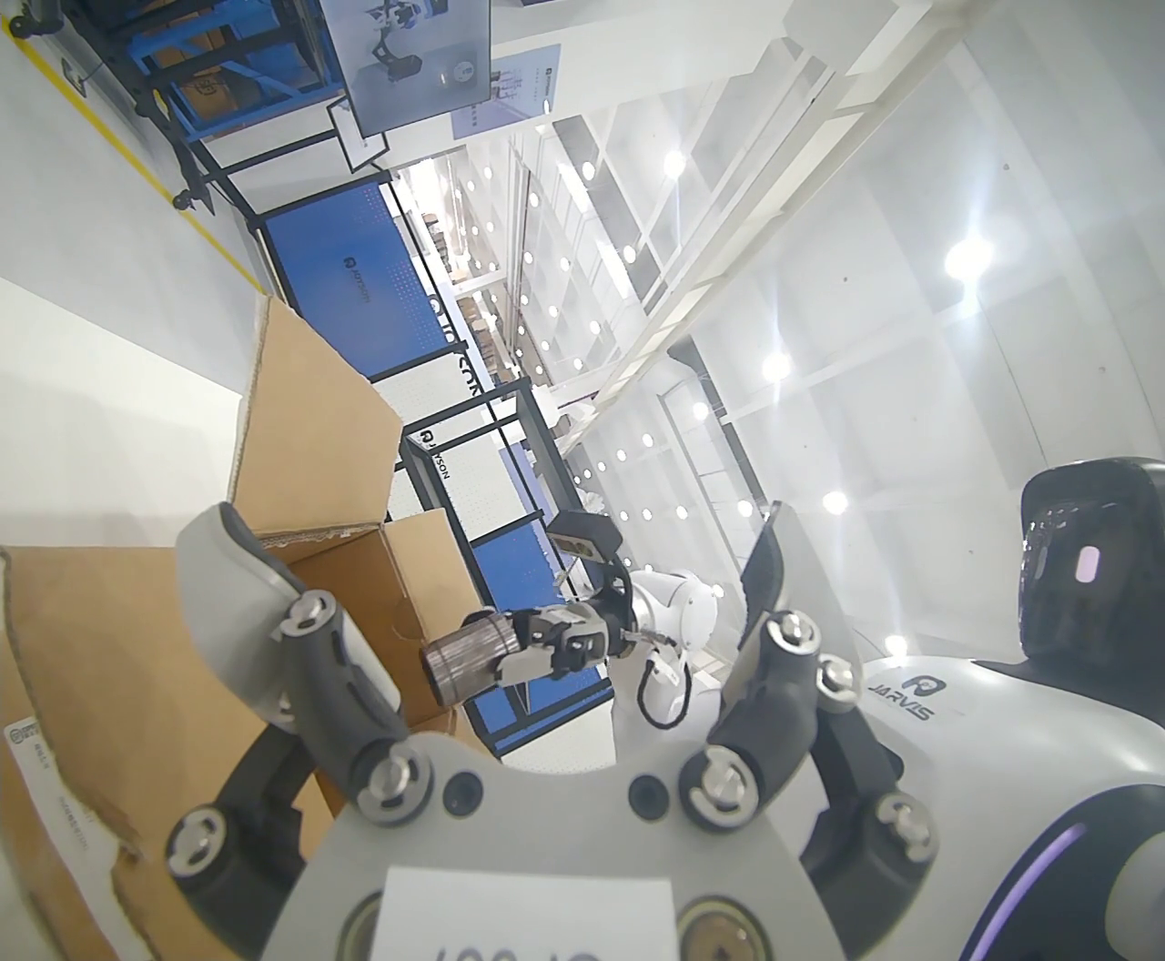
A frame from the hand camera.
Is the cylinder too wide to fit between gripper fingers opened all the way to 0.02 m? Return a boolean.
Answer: True
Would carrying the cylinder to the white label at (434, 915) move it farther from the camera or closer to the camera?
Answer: Closer
